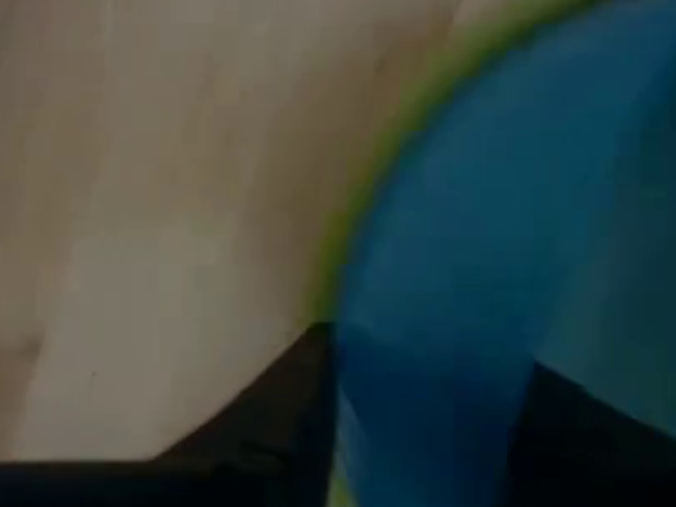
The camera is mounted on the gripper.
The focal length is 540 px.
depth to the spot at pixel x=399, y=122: 19.9 centimeters
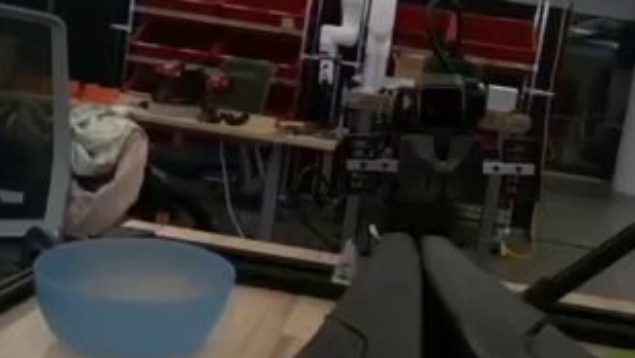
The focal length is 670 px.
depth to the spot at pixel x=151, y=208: 281.6 centimeters
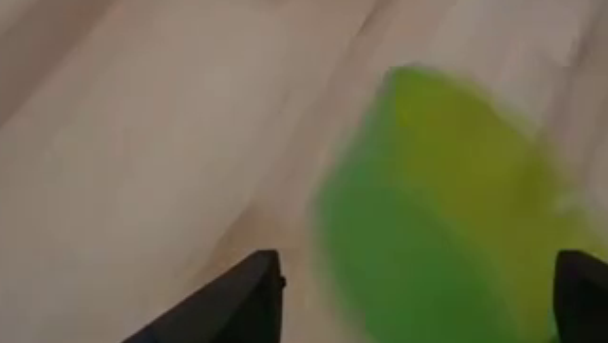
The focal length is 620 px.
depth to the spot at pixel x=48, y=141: 28.8 centimeters
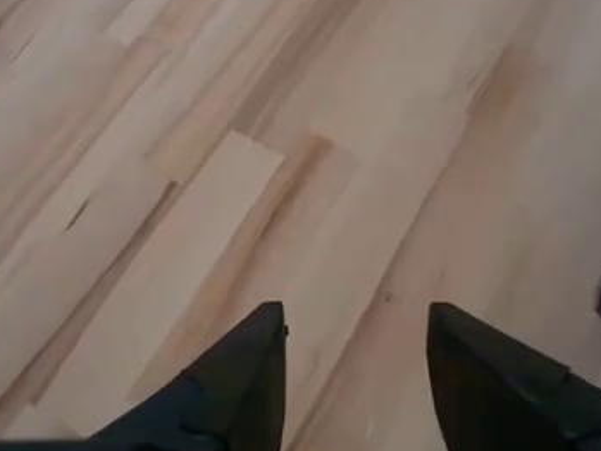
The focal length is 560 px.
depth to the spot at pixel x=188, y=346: 32.9 centimeters
